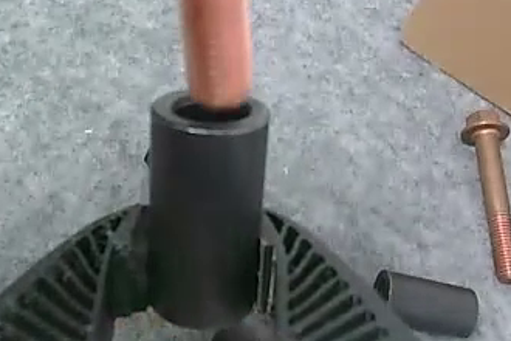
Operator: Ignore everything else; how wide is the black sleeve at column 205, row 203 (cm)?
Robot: Somewhere near 2.0 centimetres.
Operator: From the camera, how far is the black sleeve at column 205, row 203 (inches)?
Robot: I'd estimate 4.5 inches.
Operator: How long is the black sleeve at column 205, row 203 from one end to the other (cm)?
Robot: 3.9 centimetres end to end.
